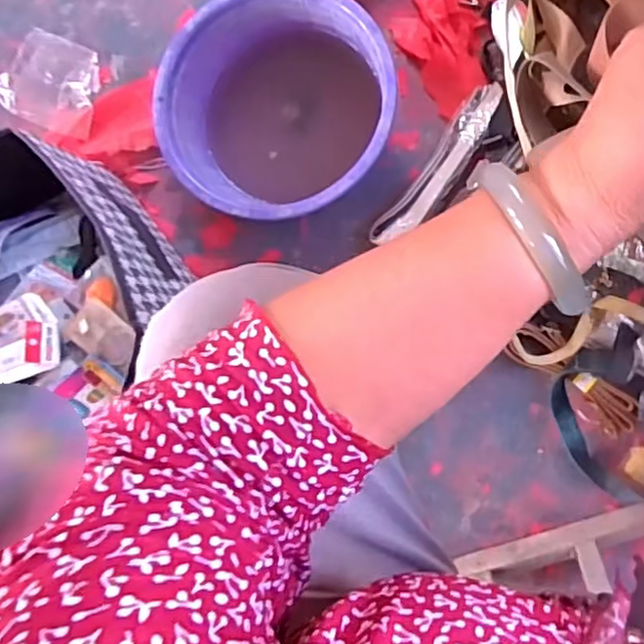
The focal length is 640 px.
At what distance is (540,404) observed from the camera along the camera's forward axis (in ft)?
2.49

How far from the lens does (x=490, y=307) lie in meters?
0.25

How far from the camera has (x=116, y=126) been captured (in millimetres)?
941

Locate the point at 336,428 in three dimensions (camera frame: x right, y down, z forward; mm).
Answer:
(9, 42, 269)

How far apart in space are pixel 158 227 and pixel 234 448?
0.69m

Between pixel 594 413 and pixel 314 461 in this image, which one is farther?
pixel 594 413

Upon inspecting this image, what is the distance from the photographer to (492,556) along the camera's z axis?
74.3cm

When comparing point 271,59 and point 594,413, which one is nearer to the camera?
point 594,413

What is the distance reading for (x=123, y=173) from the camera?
92.3 cm

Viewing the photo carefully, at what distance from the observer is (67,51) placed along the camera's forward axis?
0.98 m

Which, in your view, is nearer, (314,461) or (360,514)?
(314,461)

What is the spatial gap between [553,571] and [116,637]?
63.0 centimetres

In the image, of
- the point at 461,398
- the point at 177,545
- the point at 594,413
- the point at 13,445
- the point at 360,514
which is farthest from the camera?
the point at 13,445

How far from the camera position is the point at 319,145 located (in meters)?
0.85

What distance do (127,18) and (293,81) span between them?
11.82 inches

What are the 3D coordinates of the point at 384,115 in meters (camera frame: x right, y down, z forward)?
(0.078, -0.241, 0.725)

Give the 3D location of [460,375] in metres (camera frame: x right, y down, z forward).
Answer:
(0.062, 0.023, 0.275)

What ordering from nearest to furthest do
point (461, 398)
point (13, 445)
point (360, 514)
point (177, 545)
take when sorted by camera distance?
point (177, 545) < point (360, 514) < point (461, 398) < point (13, 445)

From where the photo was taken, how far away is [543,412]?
758 mm

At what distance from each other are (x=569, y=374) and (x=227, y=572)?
0.56 m

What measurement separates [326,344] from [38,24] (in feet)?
3.13

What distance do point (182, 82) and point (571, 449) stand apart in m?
0.64

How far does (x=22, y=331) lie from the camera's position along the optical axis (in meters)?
0.88
